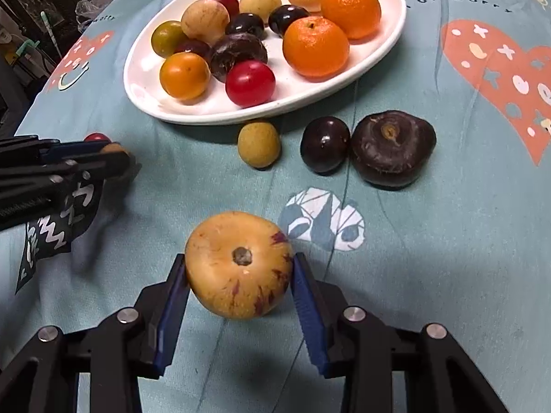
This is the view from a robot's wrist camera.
**Question:** Is a right pan the correct fix for the dark purple fruit at [393, 145] being off-centre?
**Answer:** yes

**Question:** Dragging both straight at the camera, does the red fruit at [249, 82] reach it after the speckled yellow fruit at [236, 255]?
**Answer:** yes

**Question:** If this image loads line by line from the top down, which of the speckled yellow fruit at [236, 255] or the dark purple fruit at [393, 145] appears on screen first?
**Answer:** the dark purple fruit

**Question:** If objects in the photo were listed from top to bottom, which of the speckled yellow fruit at [236, 255] or the dark purple fruit at [393, 145] would come earlier?
**Answer:** the dark purple fruit

**Question:** If a robot misplaced the speckled yellow fruit at [236, 255] onto the dark purple fruit at [393, 145]'s location, which direction in the image fixes it, right or left?
**Answer:** left

